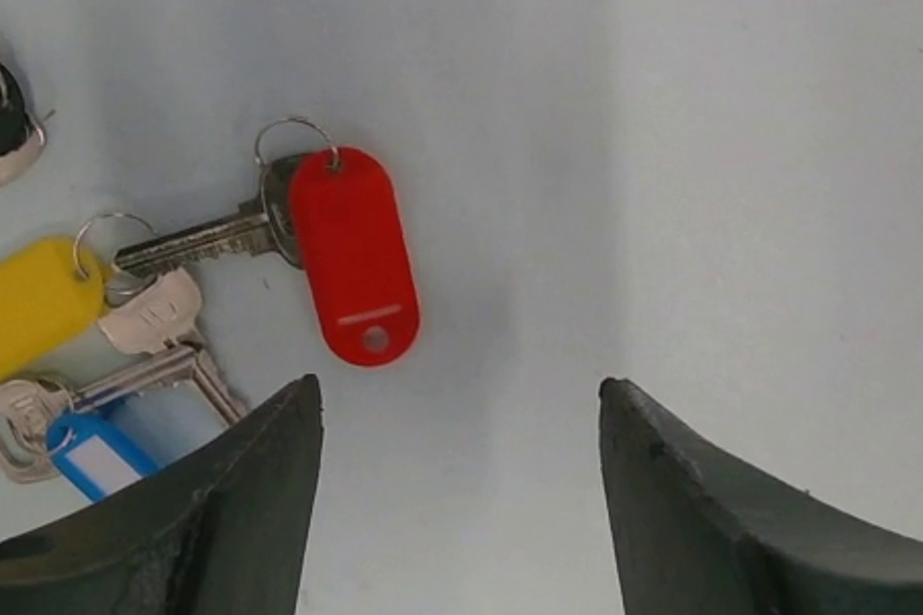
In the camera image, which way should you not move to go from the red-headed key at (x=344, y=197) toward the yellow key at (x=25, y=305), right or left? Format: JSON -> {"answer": "right"}
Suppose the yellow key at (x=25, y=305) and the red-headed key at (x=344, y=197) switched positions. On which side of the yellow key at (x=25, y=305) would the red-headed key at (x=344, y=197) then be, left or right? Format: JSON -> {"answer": "left"}
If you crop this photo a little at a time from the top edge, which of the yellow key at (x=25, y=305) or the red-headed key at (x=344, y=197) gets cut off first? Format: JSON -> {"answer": "the red-headed key"}
